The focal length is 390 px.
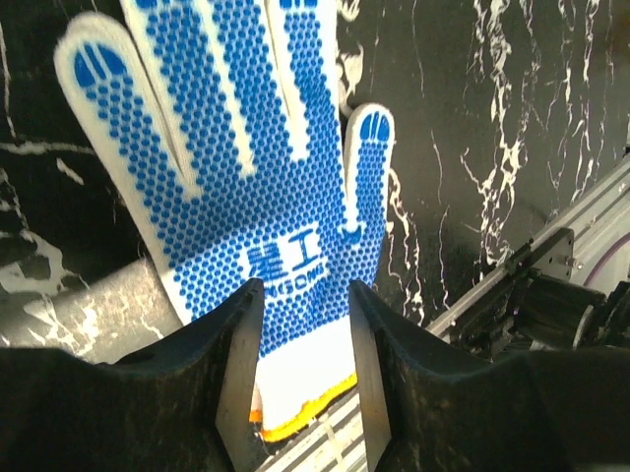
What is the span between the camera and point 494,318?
347 mm

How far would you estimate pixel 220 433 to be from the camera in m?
0.078

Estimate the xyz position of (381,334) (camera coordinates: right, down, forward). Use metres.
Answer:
(0.017, 0.022, 0.090)

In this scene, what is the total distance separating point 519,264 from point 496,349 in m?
0.085

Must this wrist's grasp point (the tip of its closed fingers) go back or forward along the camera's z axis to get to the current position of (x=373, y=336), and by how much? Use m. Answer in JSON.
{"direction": "back", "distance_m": 0.060}

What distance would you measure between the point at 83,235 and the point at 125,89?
58 millimetres

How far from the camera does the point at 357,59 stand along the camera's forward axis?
201 mm

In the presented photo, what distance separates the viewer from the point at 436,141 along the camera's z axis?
0.833ft

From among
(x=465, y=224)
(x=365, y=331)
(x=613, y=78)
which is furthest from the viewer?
(x=613, y=78)

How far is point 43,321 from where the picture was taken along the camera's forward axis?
14.8 cm

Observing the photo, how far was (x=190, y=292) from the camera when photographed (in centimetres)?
16.8

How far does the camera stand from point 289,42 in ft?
0.539

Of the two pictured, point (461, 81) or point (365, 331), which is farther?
point (461, 81)

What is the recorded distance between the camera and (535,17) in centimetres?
28.3

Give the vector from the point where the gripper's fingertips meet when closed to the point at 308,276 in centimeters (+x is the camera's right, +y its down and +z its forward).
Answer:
(0.1, 0.0, 4.7)

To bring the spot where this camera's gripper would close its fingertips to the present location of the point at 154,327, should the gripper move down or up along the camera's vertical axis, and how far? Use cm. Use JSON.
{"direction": "down", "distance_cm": 2.2}

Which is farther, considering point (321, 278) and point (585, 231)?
point (585, 231)

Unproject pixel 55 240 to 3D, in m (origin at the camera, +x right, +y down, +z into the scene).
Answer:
(-0.095, 0.000, 0.143)

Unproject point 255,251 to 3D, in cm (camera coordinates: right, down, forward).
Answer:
(-2.4, 0.5, 18.1)

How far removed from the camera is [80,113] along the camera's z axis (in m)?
0.128

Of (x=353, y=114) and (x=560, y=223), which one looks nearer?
(x=353, y=114)

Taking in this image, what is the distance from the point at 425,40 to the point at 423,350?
208 millimetres

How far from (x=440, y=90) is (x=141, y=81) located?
0.600ft

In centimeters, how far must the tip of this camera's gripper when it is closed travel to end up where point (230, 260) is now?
4.5

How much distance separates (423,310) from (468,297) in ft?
0.199

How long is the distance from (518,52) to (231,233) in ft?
0.845

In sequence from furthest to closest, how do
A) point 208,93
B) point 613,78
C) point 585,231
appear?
point 585,231 > point 613,78 > point 208,93
